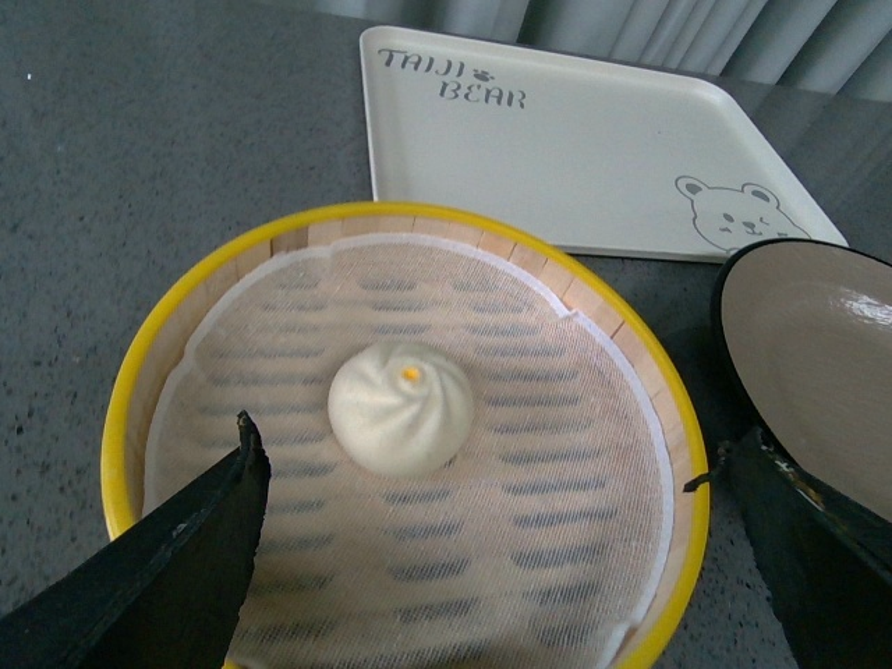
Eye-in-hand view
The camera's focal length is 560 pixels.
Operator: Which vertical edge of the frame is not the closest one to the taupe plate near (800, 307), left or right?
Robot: left
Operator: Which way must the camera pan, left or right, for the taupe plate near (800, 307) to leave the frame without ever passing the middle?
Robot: left
